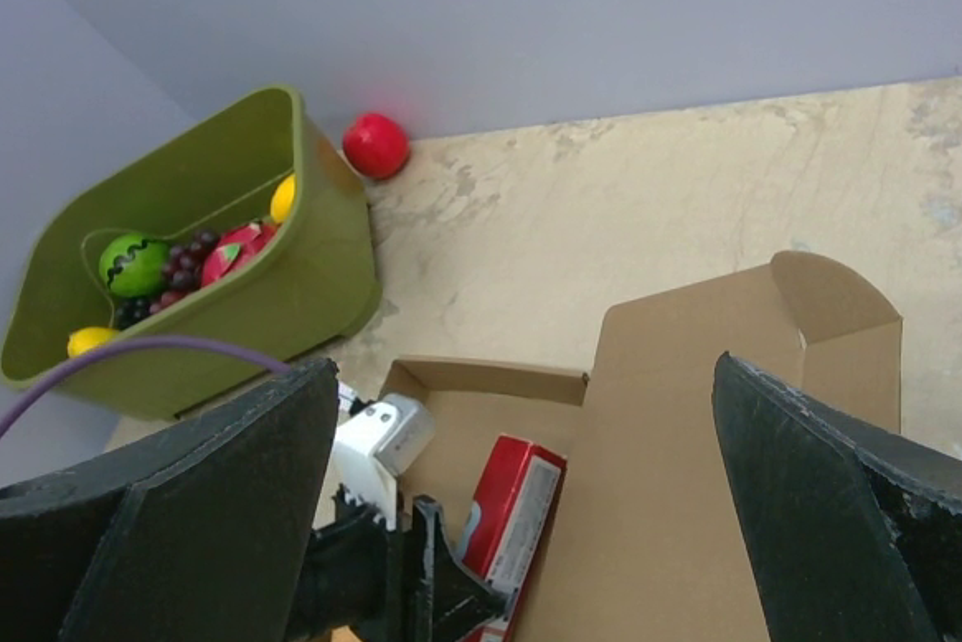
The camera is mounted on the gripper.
The left/right displacement of the box at (644, 591) relative to the tool tip is 7 centimetres to the right.
Looking through the camera, the box at (644, 591) is about 37 centimetres away.
